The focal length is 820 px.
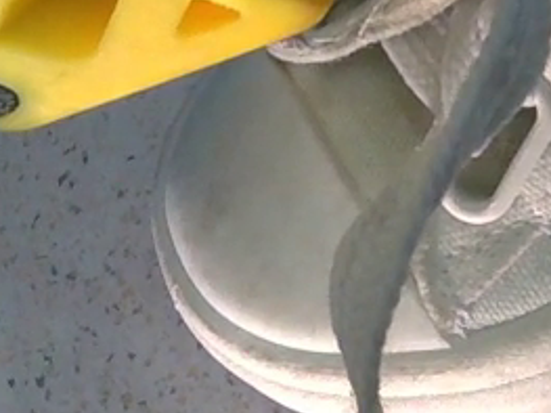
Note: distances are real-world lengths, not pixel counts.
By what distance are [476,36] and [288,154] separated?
4.0 centimetres

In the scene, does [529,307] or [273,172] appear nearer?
[529,307]

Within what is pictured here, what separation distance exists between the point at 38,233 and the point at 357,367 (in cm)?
18.8

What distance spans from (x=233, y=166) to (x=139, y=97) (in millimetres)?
100

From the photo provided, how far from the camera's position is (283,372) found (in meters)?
0.14

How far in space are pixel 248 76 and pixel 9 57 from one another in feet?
0.20

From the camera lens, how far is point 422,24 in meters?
0.12

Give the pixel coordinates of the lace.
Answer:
(482, 84)

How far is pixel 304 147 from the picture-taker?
5.27 inches

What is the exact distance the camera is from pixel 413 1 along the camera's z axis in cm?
11.7

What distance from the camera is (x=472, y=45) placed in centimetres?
10.9

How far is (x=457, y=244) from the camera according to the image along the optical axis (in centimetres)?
11.9

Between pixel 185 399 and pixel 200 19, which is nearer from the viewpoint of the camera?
pixel 200 19

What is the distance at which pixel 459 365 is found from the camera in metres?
0.12

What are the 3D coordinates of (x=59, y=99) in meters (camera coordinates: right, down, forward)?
(-0.023, -0.012, 0.092)

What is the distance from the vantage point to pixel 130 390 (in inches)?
8.66

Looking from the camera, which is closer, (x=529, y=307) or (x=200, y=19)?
(x=200, y=19)

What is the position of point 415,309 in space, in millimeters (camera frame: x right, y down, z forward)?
(21, 15, 123)
